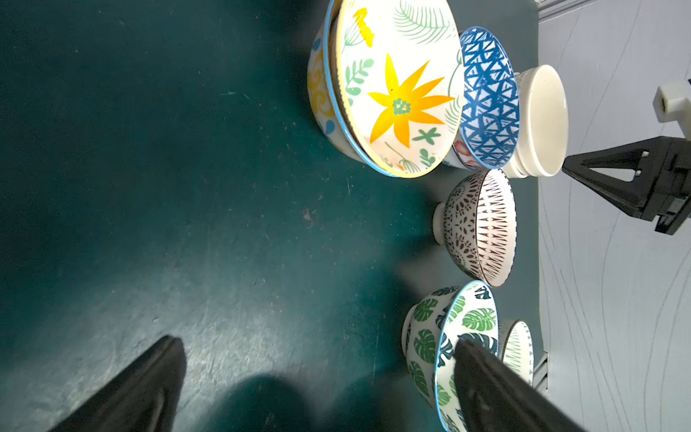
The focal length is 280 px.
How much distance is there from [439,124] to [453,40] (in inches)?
2.17

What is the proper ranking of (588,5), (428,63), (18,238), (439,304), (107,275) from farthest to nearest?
(588,5) > (439,304) > (428,63) > (107,275) > (18,238)

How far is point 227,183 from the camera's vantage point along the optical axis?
0.156m

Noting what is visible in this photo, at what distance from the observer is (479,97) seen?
0.957 feet

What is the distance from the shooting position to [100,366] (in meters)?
0.120

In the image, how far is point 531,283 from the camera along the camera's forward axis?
22.54 inches

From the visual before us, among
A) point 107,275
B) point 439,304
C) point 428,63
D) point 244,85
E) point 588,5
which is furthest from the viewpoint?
point 588,5

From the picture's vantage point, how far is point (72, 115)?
0.352 feet

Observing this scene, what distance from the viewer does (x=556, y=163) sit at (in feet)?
1.105

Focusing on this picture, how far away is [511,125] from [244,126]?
251mm

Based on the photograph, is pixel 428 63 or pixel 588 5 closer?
pixel 428 63

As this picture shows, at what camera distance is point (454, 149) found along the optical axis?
0.233 meters

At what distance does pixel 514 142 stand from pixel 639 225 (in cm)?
47.0

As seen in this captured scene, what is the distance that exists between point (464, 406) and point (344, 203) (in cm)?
14.5

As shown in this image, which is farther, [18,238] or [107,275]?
[107,275]

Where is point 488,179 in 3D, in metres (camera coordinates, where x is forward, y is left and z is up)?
(0.312, -0.149, 0.037)

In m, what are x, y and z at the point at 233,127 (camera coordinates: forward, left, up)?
(0.157, 0.065, 0.048)

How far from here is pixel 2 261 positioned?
9.6 centimetres

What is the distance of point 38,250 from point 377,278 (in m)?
0.215

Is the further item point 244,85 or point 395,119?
point 395,119

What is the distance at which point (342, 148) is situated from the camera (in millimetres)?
169

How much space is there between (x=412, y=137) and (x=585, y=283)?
605 mm

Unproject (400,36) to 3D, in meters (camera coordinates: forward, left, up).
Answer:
(0.198, -0.038, 0.120)
